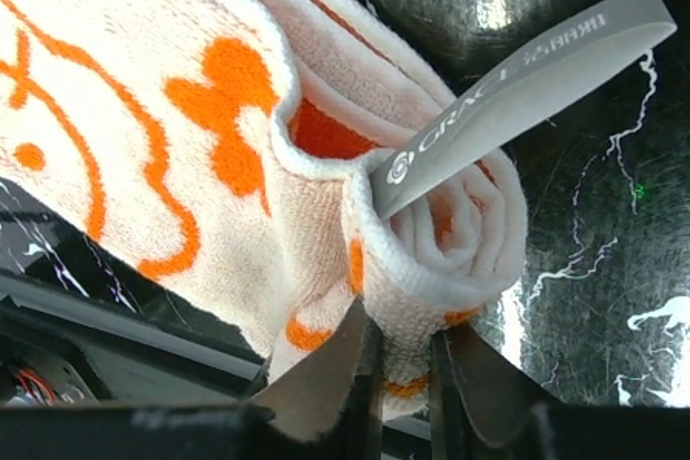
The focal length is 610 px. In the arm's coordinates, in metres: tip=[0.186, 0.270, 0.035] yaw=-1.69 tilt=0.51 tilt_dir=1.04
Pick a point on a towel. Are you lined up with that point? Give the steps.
Towel: pixel (127, 53)
Spot straight below the gripper: (450, 239)
Gap right in the image ≈ -0.081 m
Gap up in the image ≈ 0.047 m
Image right, in the arm's axes = (cos(yaw), sin(yaw)) = (cos(-1.69), sin(-1.69)) = (-0.119, -0.993)
Image up, in the arm's axes = (-sin(yaw), cos(yaw)) = (0.993, -0.119)
Move = gap right × image right + gap up × image up = -0.081 × (-0.119, -0.993) + 0.047 × (0.993, -0.119) = (0.056, 0.075) m
Target = tip + move = (0.186, 0.270) + (0.056, 0.075) = (0.242, 0.345) m
Distance to move = √(0.056² + 0.075²) = 0.094 m
Lined up (within 0.02 m)? 0.094 ≥ 0.02, so no
